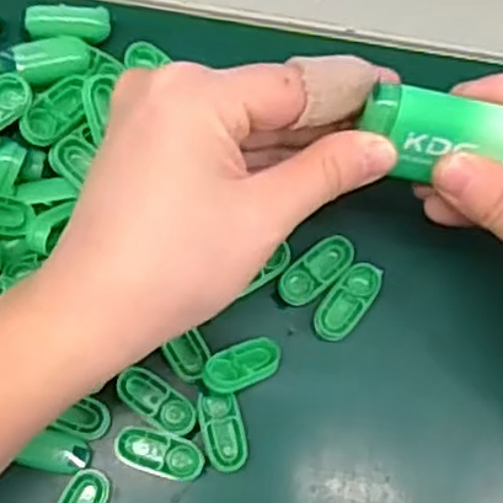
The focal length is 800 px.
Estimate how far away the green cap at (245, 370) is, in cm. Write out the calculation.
Opposite edges: (201, 386), (279, 347)
Actual span ~ 3.4 cm
Apparent span = sqrt((279 - 201)**2 + (386 - 347)**2) = 87 px
Depth = focal length * actual span / apparent span = 800 * 3.4 / 87 = 31.3 cm
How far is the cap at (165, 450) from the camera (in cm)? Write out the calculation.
Opposite edges: (115, 442), (204, 467)
Actual span ~ 3.6 cm
Apparent span = sqrt((204 - 115)**2 + (467 - 442)**2) = 92 px
Depth = focal length * actual span / apparent span = 800 * 3.6 / 92 = 31.3 cm
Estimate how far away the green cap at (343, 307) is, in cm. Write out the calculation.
Opposite edges: (374, 265), (319, 339)
Actual span ~ 3.7 cm
Apparent span = sqrt((374 - 319)**2 + (339 - 265)**2) = 92 px
Depth = focal length * actual span / apparent span = 800 * 3.7 / 92 = 32.2 cm
